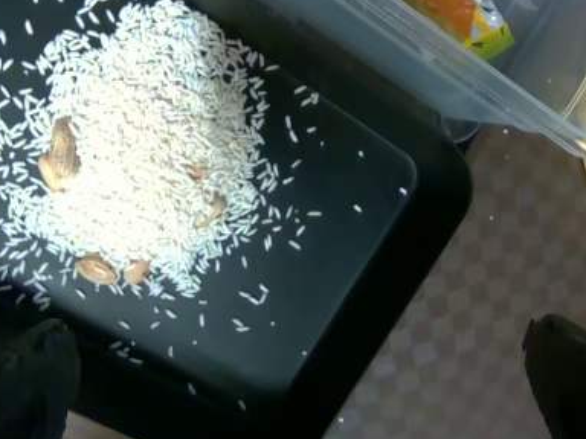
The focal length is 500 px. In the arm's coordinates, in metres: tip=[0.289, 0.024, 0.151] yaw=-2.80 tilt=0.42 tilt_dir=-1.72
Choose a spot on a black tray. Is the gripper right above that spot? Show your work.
Black tray: at (336, 308)
Spot straight below the gripper: (231, 210)
Error right in the image: about 0.056 m
Error up in the image: about -0.056 m
Image right, in the arm's axes = (cos(yaw), sin(yaw)) = (cos(-2.80), sin(-2.80)) = (-0.942, -0.335)
Image up, in the arm's axes = (-sin(yaw), cos(yaw)) = (0.335, -0.942)
Move = error right * image right + error up * image up = 0.056 * (-0.942, -0.335) + (-0.056) * (0.335, -0.942) = (-0.072, 0.034) m
Target = tip + move = (0.289, 0.024) + (-0.072, 0.034) = (0.217, 0.058) m
Length of the move = sqrt((-0.072)^2 + 0.034^2) = 0.080 m
Lined up (within 0.02 m)? 0.080 >= 0.02, so no
